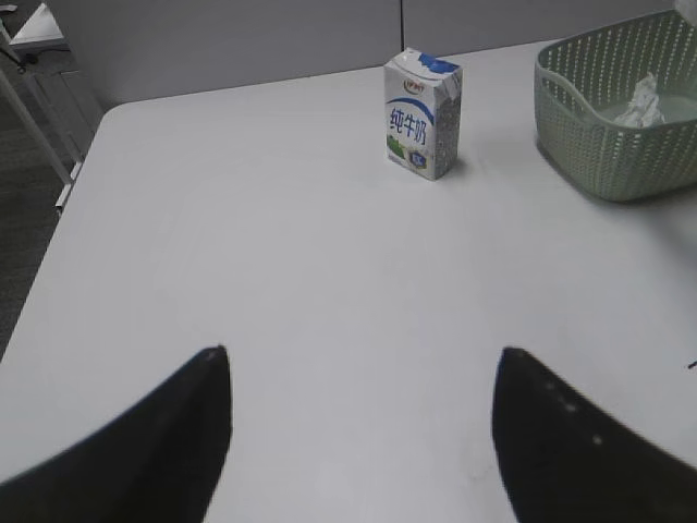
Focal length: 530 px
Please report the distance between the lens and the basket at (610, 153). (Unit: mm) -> 412
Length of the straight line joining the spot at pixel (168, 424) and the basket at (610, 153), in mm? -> 410
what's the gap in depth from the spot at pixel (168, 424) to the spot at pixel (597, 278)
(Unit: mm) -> 332
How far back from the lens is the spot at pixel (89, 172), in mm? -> 564
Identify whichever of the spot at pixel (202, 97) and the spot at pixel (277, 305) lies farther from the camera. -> spot at pixel (202, 97)
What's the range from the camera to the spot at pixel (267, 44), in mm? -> 636
